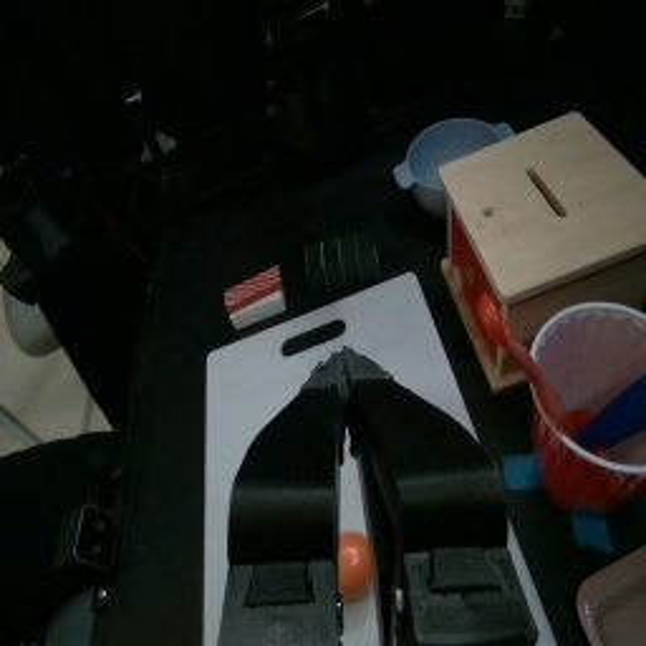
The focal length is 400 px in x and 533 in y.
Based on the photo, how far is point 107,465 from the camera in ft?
1.471

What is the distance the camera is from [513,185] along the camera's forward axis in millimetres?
375

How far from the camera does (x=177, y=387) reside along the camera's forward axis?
1.656 feet

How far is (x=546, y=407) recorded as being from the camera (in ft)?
0.851

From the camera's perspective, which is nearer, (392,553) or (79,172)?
(392,553)

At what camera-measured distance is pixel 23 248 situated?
66.4 centimetres

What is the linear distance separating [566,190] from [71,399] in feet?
5.769

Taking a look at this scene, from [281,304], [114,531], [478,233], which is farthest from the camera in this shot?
[281,304]

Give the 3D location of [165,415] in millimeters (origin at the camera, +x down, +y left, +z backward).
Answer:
(77, 195, -487)

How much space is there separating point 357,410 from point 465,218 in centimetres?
29.6

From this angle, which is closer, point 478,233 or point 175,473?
point 478,233

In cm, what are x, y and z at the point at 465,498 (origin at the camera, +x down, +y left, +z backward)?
(2.3, -2.6, -7.2)

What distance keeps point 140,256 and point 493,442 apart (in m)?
0.672

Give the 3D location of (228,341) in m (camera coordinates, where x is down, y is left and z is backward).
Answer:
(0.010, 0.125, -0.520)

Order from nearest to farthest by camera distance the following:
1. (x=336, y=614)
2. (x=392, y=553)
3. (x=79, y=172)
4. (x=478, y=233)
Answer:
(x=336, y=614) < (x=392, y=553) < (x=478, y=233) < (x=79, y=172)

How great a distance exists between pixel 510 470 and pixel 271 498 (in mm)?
338

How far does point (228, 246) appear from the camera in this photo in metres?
0.624

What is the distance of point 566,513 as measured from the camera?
324 mm

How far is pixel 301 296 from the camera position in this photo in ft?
1.724

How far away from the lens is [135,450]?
0.472m

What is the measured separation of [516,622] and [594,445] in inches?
11.64

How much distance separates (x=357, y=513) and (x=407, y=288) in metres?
0.215

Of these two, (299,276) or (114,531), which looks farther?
(299,276)
